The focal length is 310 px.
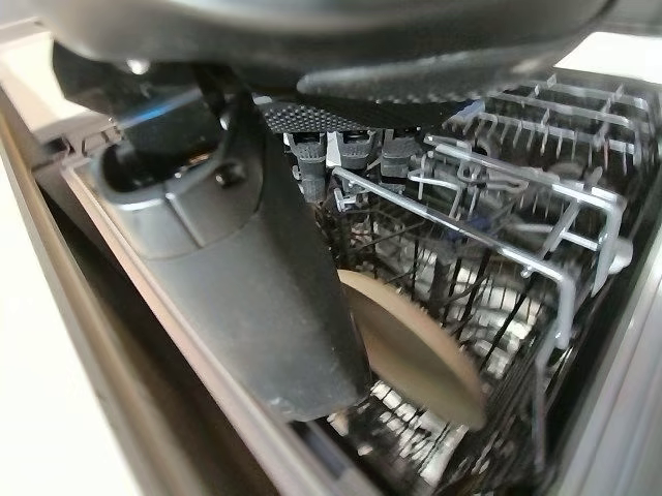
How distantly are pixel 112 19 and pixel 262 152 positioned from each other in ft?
0.09

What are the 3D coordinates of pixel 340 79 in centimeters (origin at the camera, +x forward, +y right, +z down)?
(5.4, 0.2, -3.1)

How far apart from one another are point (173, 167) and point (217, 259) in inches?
0.72

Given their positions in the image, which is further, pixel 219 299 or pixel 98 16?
pixel 219 299

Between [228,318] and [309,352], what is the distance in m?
0.03

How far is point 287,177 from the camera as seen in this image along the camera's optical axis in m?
0.07

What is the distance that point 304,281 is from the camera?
0.245 feet

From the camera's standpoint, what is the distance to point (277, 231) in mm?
65

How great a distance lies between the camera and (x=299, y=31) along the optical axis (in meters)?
0.04

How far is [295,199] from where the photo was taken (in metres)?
0.07

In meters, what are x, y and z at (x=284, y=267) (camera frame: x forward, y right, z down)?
(0.069, -0.010, 0.002)

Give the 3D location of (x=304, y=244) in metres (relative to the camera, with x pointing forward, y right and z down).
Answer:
(0.073, -0.006, -0.003)

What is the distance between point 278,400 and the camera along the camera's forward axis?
98 mm

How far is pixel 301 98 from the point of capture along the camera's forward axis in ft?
0.21

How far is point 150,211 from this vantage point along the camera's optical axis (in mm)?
52

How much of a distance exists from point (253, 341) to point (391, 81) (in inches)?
2.53

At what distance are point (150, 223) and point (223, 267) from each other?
0.049 ft

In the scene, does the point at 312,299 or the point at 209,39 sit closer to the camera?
the point at 209,39

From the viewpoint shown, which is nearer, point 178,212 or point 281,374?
point 178,212

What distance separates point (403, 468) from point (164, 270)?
0.16m

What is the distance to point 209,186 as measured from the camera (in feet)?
0.17
